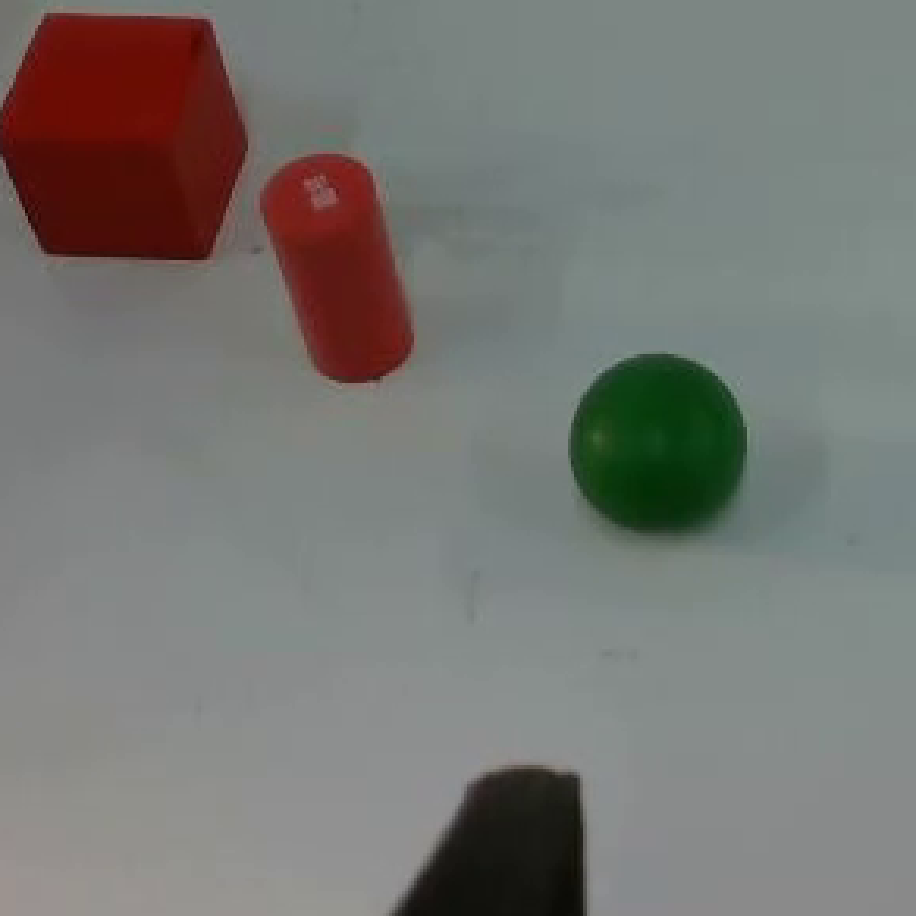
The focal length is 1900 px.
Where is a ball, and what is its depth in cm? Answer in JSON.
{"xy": [660, 443], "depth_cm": 45.4}
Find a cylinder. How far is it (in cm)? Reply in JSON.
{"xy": [334, 261], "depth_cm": 47.8}
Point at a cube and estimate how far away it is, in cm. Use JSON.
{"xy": [120, 136], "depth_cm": 50.8}
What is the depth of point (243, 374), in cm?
51.8
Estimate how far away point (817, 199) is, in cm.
55.0
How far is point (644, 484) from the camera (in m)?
0.456
